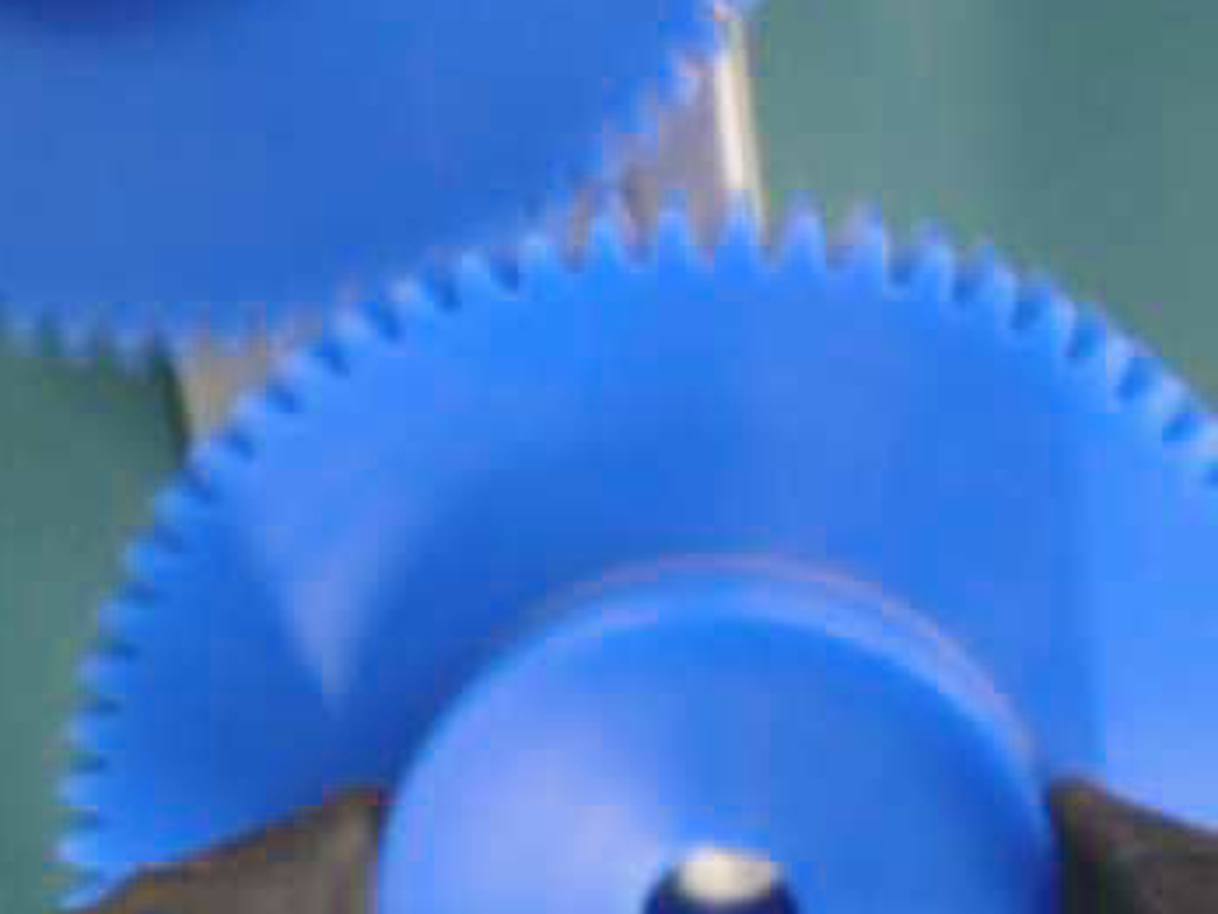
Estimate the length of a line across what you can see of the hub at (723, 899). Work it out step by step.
Real size ~ 4.6 cm
Endpoints: (383, 899), (1048, 899)
Size in pixels = 1048 - 383 = 665 px
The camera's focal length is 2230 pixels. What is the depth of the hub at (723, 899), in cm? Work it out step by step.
Distance = focal length * real size / size in pixels = 2230 * 4.6 / 665 = 15.4 cm
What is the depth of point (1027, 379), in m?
0.16
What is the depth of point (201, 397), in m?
0.23
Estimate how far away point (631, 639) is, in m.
0.15
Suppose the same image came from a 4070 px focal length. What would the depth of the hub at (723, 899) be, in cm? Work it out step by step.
Distance = focal length * real size / size in pixels = 4070 * 4.6 / 665 = 28.2 cm
